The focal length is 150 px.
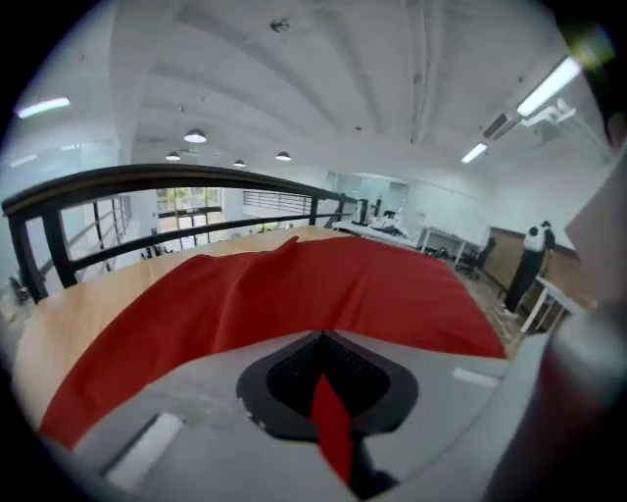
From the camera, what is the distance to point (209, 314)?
16.2 centimetres

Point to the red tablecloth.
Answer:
(295, 284)

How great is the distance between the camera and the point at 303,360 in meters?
0.08

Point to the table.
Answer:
(78,303)

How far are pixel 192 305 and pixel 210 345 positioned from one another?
0.07 m

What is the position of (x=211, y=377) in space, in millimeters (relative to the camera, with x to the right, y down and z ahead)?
(-45, 50, 42)

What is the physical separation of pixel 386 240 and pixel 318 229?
0.51 m

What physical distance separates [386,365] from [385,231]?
1.21 metres

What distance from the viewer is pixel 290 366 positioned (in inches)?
2.77

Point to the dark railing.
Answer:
[147,180]

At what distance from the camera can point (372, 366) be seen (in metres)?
0.06

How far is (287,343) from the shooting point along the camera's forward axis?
85mm

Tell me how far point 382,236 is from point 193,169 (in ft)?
3.62

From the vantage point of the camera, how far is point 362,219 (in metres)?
1.18

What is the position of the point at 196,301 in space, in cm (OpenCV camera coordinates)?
(-17.6, 6.5, 17.2)

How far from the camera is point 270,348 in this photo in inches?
3.00

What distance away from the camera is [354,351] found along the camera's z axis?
0.243 ft
